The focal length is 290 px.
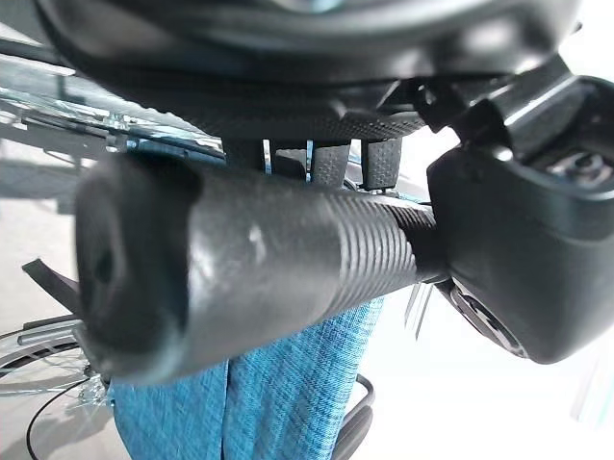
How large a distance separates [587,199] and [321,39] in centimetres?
5.3

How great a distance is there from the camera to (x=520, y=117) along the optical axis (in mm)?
56

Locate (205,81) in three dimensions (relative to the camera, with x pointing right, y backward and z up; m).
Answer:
(-0.018, -0.052, 0.026)

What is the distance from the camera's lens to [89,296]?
0.044 metres

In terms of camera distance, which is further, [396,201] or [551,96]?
[396,201]

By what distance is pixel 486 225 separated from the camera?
0.066 metres

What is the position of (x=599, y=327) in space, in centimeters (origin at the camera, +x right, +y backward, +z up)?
(6.6, -6.2, -2.2)

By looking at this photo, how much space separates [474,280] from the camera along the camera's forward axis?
2.97 inches

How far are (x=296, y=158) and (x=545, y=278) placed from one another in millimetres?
87

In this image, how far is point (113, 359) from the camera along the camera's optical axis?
0.043 metres

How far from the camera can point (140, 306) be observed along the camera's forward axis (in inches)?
1.66

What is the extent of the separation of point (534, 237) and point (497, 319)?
0.096 ft

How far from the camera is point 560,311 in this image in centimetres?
6.1

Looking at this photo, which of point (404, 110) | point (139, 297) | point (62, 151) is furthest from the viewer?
point (62, 151)

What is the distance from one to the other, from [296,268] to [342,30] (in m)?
0.038

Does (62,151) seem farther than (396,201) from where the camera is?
Yes

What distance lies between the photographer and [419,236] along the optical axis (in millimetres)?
75

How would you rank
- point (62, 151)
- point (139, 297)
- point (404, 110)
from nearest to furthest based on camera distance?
1. point (139, 297)
2. point (404, 110)
3. point (62, 151)

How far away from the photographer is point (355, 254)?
0.199 ft

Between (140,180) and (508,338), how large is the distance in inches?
3.66

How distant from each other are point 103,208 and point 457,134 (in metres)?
0.067

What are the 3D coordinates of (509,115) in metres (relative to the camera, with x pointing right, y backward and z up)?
(0.039, -0.056, 0.022)

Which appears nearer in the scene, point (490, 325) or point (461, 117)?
point (461, 117)
